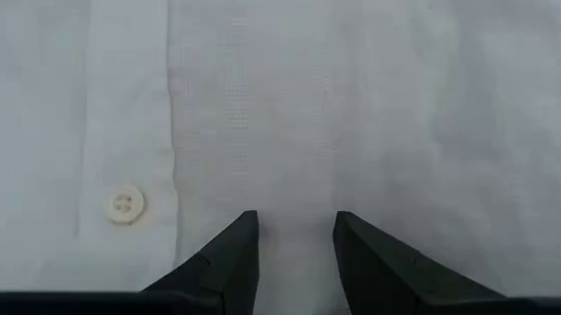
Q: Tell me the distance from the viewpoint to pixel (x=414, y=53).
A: 5.1 in
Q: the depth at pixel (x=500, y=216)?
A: 4.6 in
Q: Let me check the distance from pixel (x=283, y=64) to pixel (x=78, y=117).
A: 3.3 in
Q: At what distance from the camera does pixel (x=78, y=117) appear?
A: 4.9 in
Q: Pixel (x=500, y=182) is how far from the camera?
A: 4.7 in
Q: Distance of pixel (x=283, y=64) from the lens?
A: 5.0 in
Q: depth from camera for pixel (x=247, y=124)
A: 4.8 in
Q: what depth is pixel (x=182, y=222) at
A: 4.5 in
